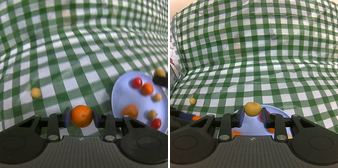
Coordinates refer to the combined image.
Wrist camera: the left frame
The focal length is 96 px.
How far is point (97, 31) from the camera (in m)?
0.365
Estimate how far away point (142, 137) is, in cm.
5.1
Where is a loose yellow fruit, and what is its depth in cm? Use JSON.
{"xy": [35, 92], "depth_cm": 20.2}
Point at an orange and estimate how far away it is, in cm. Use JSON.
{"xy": [81, 117], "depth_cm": 13.3}
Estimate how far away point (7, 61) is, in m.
0.271
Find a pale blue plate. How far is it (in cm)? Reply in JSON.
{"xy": [118, 92], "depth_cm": 22.4}
